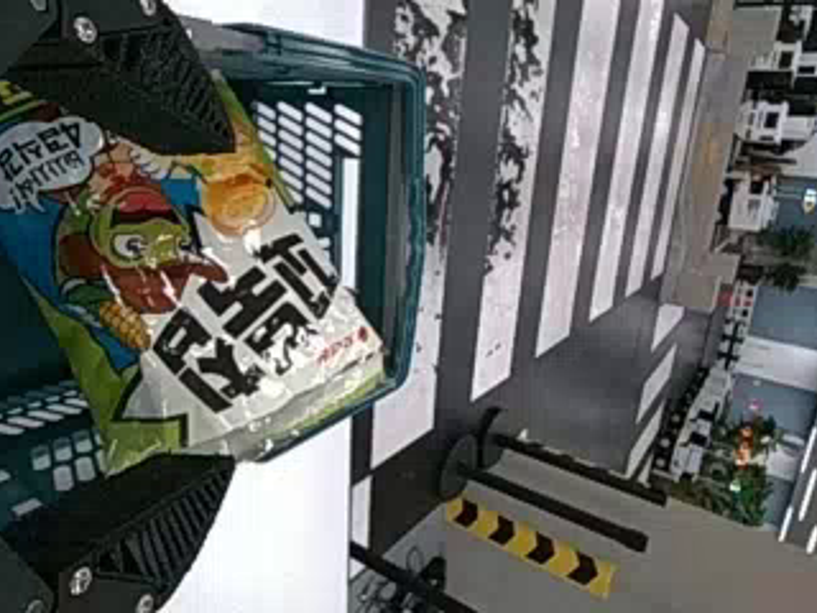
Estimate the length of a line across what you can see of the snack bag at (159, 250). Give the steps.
Real span ≈ 13.3 cm
Edges: (42, 310), (281, 189)
Apparent span = √((281 - 42)² + (310 - 189)²) = 268 px
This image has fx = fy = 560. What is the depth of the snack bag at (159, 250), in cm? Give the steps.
Depth = focal length · real span / apparent span = 560 · 13.3 / 268 = 27.8 cm
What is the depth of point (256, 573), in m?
0.52
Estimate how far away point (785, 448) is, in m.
11.92
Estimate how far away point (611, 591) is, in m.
2.28
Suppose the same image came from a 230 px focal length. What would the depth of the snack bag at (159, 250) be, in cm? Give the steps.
Depth = focal length · real span / apparent span = 230 · 13.3 / 268 = 11.4 cm
